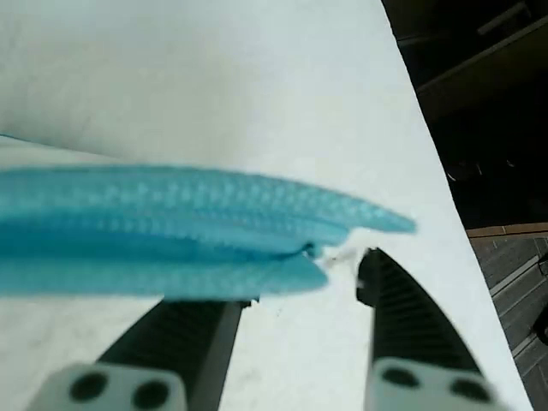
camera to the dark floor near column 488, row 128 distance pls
1197 millimeters
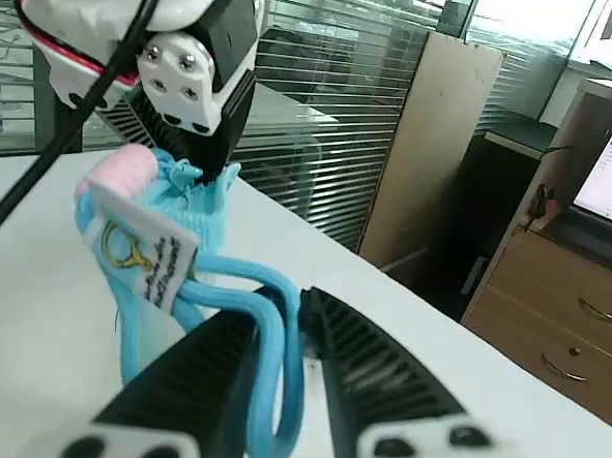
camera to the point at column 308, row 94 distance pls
1110 millimeters
